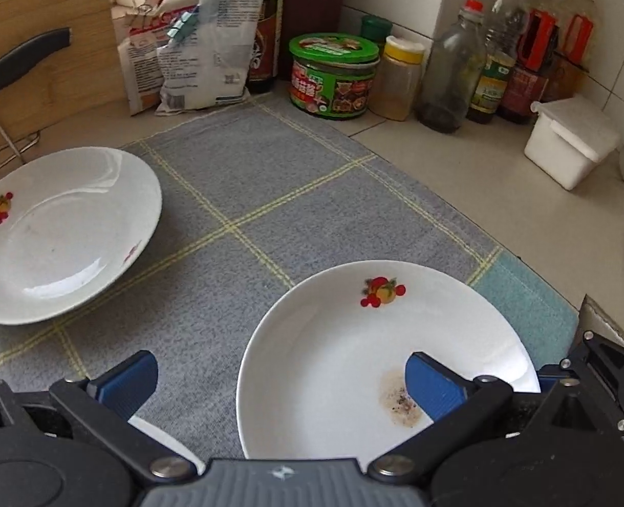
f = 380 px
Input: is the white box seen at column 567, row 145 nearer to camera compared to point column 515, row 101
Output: Yes
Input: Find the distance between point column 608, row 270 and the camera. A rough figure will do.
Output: 34 cm
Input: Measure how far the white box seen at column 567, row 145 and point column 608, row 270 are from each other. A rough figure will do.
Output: 16 cm
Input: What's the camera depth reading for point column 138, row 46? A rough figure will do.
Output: 36 cm
